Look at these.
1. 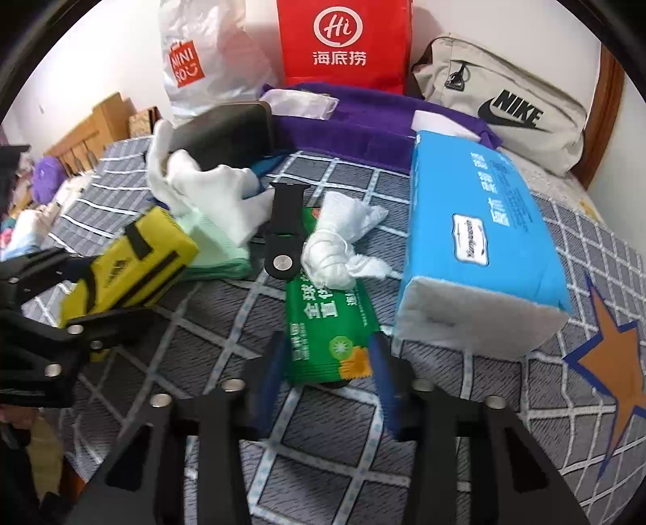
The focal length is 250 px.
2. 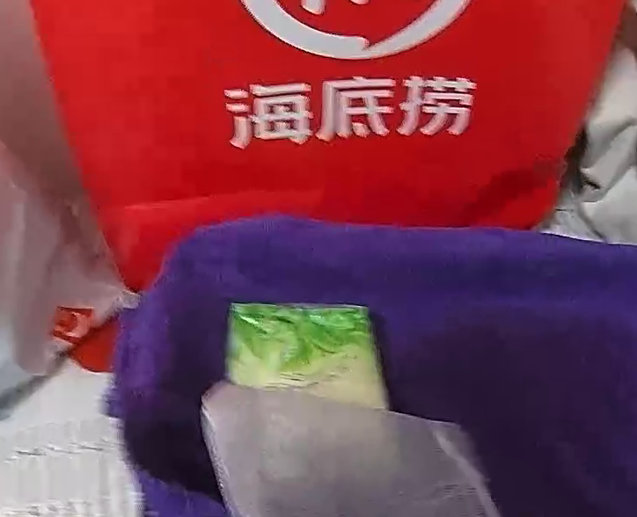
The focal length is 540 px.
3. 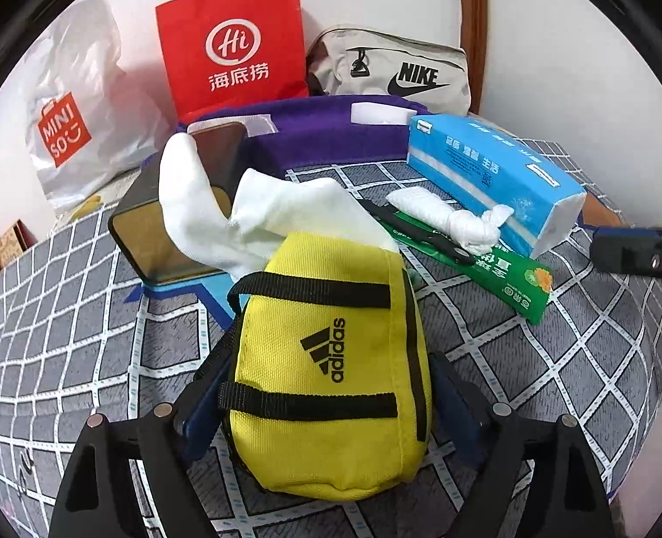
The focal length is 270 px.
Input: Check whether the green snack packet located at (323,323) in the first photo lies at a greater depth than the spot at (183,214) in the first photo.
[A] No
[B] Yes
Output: A
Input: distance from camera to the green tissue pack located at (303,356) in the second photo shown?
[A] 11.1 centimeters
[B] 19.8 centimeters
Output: B
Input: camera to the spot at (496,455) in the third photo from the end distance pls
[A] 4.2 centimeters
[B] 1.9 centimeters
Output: A
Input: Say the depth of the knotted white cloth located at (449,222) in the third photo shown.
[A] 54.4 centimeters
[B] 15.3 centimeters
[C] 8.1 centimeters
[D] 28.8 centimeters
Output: B
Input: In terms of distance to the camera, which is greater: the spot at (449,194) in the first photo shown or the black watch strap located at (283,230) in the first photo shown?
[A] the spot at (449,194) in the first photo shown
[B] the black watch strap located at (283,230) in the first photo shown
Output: B
